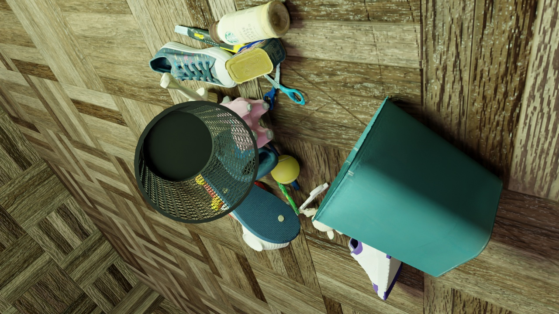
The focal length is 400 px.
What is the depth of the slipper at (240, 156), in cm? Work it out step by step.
Edge pixels: (214, 138), (269, 172)
True size across the view ≈ 14.8 cm
Size in pixels = √((269 − 214)² + (172 − 138)²) = 65 px
Depth = focal length × true size / size in pixels = 400 × 14.8 / 65 = 91.1 cm
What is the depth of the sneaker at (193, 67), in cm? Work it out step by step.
Edge pixels: (150, 67), (234, 81)
True size across the view ≈ 18.2 cm
Size in pixels = √((234 − 150)² + (81 − 67)²) = 85 px
Depth = focal length × true size / size in pixels = 400 × 18.2 / 85 = 85.6 cm
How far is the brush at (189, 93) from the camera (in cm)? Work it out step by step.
Edge pixels: (160, 78), (217, 102)
True size across the view ≈ 12.4 cm
Size in pixels = √((217 − 160)² + (102 − 78)²) = 62 px
Depth = focal length × true size / size in pixels = 400 × 12.4 / 62 = 80.0 cm
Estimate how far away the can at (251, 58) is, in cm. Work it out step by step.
Edge pixels: (226, 69), (284, 48)
True size across the view ≈ 11.1 cm
Size in pixels = √((284 − 226)² + (69 − 48)²) = 62 px
Depth = focal length × true size / size in pixels = 400 × 11.1 / 62 = 71.6 cm
